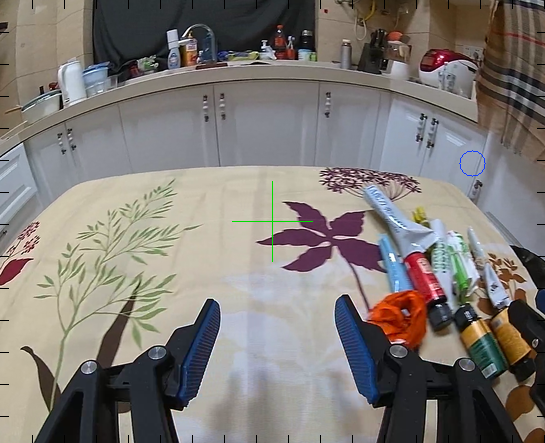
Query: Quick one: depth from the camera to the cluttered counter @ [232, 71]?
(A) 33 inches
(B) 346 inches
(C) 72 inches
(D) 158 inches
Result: A
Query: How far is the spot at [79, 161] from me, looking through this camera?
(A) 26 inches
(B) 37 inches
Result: B
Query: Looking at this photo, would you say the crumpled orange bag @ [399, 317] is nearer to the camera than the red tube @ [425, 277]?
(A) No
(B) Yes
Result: B
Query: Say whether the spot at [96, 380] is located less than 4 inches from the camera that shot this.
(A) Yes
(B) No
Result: A
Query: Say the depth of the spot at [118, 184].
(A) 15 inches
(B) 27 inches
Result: A
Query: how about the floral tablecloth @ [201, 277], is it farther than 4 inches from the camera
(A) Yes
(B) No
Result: A
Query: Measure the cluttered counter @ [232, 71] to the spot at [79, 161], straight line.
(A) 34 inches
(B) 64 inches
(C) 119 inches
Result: A
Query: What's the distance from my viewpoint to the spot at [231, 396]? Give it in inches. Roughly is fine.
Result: 5 inches
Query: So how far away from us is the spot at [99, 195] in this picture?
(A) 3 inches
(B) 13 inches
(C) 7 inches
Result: B
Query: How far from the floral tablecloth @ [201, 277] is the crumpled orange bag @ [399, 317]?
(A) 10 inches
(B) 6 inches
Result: B
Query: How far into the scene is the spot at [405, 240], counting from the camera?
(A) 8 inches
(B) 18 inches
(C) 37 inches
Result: A
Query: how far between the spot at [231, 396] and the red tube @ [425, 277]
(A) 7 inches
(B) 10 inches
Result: A
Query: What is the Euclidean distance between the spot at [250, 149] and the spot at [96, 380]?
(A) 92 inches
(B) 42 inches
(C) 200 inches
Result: B
